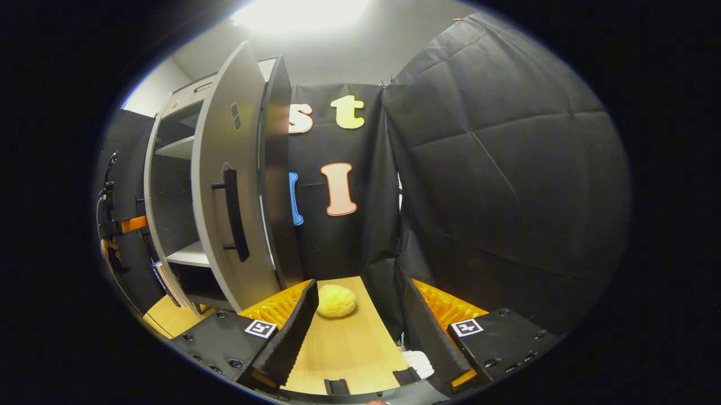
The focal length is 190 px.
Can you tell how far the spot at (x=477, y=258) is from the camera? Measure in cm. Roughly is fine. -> about 45 cm
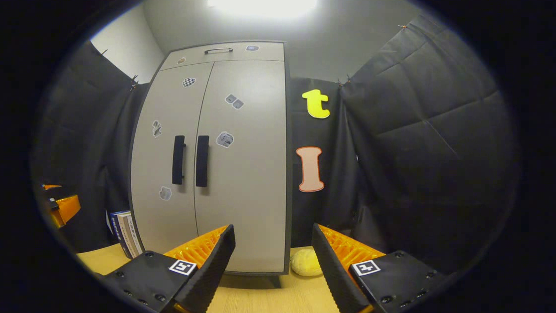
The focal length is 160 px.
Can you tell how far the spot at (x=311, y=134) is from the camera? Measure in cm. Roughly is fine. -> about 107 cm
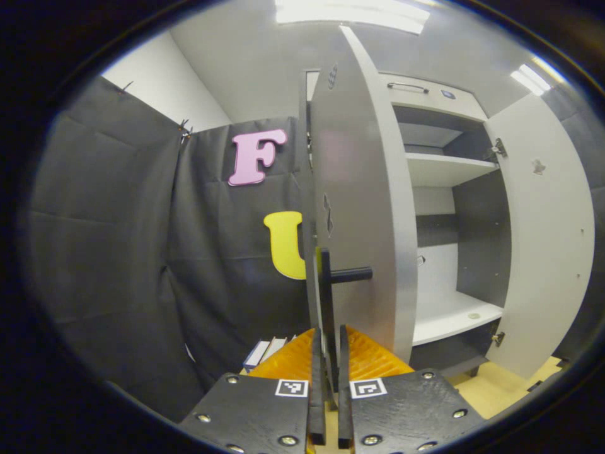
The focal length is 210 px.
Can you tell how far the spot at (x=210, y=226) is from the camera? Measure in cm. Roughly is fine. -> about 64 cm
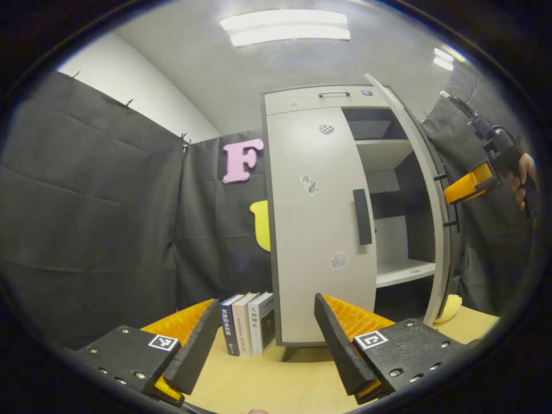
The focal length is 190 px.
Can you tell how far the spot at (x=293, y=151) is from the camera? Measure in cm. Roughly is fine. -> about 53 cm
